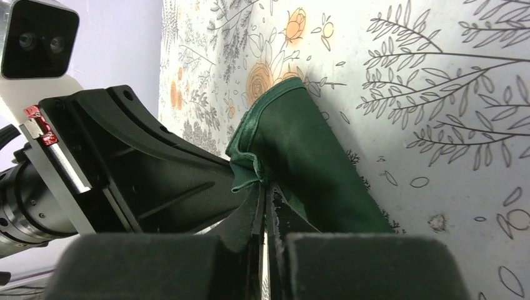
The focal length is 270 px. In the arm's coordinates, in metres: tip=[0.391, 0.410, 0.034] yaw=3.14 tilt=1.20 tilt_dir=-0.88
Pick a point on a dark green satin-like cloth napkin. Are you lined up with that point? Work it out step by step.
Dark green satin-like cloth napkin: pixel (284, 150)
Spot straight below the gripper: (305, 181)
Error right in the image ≈ 0.012 m (measured in the arm's xy plane; from this camera angle, the point appears left of the landing spot)
Error up in the image ≈ 0.020 m
Image right, in the arm's axes = (cos(yaw), sin(yaw)) = (cos(3.14), sin(3.14)) = (-1.000, 0.002)
Image up, in the arm's axes = (-sin(yaw), cos(yaw)) = (-0.002, -1.000)
Move = error right × image right + error up × image up = 0.012 × (-1.000, 0.002) + 0.020 × (-0.002, -1.000) = (-0.012, -0.020) m
New position = tip + move = (0.391, 0.410) + (-0.012, -0.020) = (0.379, 0.390) m
Distance to move = √((-0.012)² + (-0.020)²) = 0.023 m
Lined up (within 0.02 m)? 0.023 ≥ 0.02, so no
